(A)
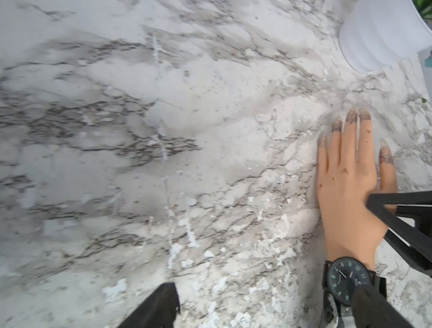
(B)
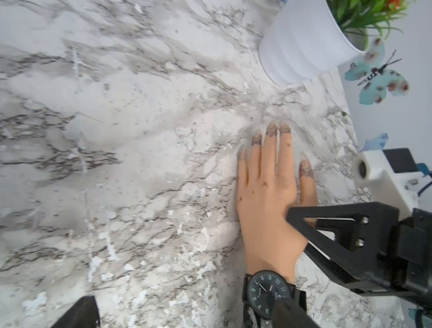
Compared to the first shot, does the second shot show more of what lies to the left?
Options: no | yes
no
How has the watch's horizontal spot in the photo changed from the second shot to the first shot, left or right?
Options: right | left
right
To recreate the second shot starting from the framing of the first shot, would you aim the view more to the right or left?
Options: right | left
right
